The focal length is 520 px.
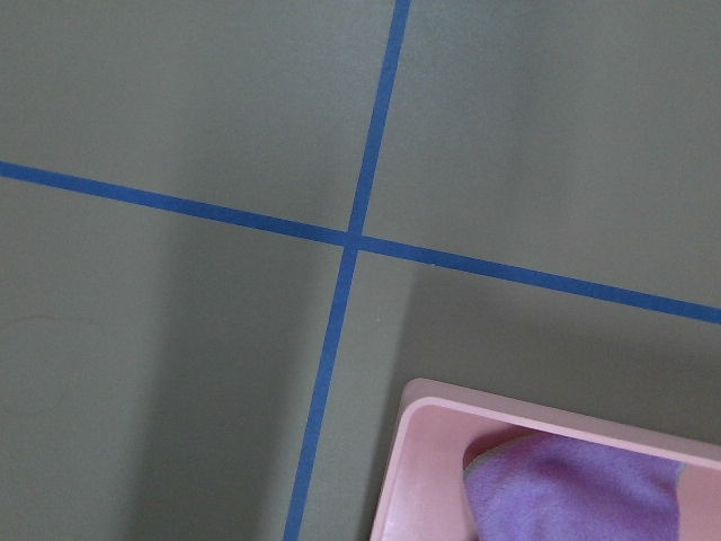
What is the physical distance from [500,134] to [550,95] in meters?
0.04

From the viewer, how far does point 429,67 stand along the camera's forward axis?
1.157 ft

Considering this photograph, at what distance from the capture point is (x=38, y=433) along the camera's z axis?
0.35 meters

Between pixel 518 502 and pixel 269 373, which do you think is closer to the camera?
pixel 518 502

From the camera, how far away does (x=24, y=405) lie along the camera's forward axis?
35.4 cm

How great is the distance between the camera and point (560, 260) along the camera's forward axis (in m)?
0.35

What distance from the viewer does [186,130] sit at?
0.35 metres

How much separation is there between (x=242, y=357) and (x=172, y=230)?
99 mm

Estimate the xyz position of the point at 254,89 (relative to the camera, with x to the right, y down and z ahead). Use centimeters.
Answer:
(-7.3, -12.2, 35.4)

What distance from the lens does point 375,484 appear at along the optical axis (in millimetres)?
351

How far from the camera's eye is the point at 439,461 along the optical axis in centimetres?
34.9

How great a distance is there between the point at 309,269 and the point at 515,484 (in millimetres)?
188

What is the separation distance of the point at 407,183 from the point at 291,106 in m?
0.09

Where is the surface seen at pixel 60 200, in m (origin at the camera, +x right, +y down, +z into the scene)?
(-0.206, -0.047, 0.355)

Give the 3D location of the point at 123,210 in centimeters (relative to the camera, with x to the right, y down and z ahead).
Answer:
(-16.2, -4.0, 35.4)

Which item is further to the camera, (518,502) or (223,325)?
(223,325)

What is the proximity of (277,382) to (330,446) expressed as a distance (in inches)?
2.20

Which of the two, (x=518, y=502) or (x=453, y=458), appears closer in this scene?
(x=518, y=502)

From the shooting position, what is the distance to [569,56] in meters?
0.35

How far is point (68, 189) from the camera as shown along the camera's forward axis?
1.165ft

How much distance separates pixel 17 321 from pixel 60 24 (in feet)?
0.68
